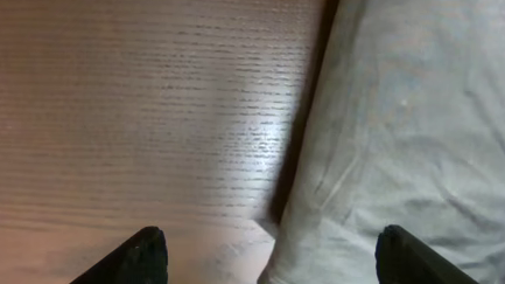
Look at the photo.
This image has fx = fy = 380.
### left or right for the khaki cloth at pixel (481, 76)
Right

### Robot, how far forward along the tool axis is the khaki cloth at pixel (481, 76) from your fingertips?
12.2 cm

